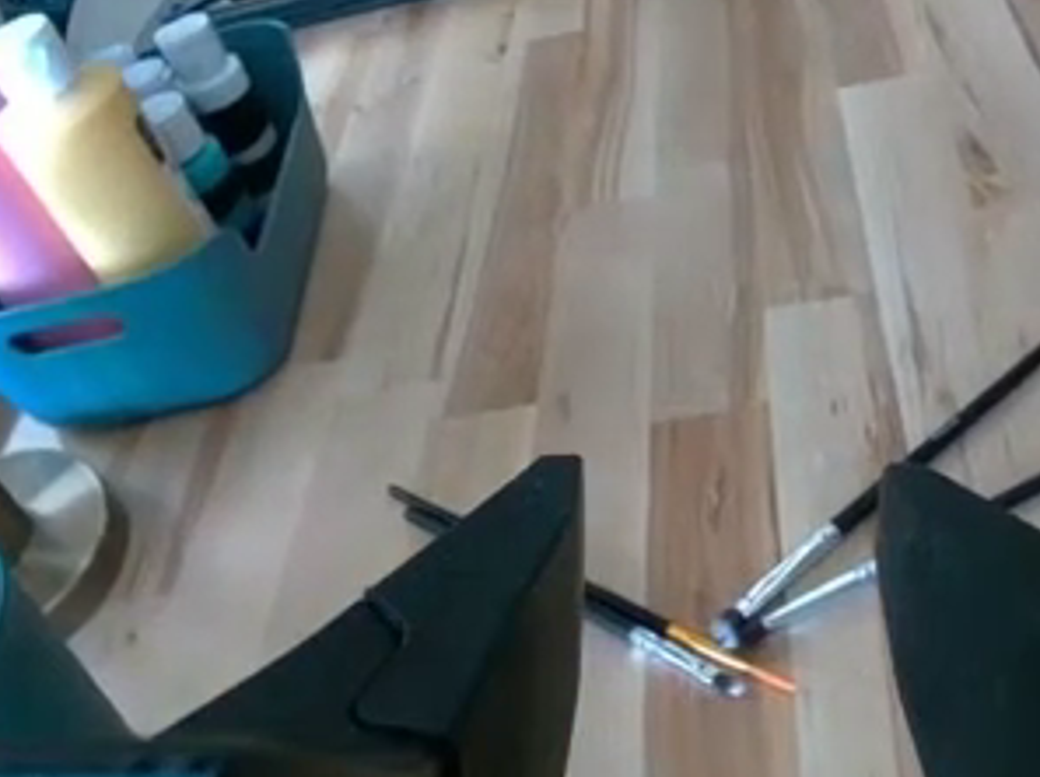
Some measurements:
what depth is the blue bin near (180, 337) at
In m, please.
0.448 m.
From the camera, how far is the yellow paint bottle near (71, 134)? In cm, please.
40.4 cm.
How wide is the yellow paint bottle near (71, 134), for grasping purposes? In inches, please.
1.8 in.
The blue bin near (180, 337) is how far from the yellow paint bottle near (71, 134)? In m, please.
0.088 m.
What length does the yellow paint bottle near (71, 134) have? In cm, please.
10.0 cm.
